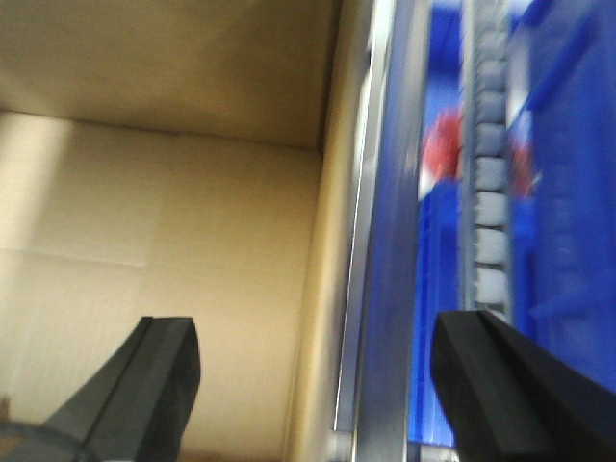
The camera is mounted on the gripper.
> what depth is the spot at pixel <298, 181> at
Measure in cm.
It's roughly 40.0cm from the lens.
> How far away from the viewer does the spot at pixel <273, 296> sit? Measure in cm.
36.3cm, roughly.
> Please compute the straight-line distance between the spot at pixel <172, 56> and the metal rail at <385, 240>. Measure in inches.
That's roughly 7.9in.
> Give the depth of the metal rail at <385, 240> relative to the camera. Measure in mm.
Looks like 362mm.
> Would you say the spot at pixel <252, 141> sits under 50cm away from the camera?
yes
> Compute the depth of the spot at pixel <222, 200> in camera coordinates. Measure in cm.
Somewhere near 39.1cm.
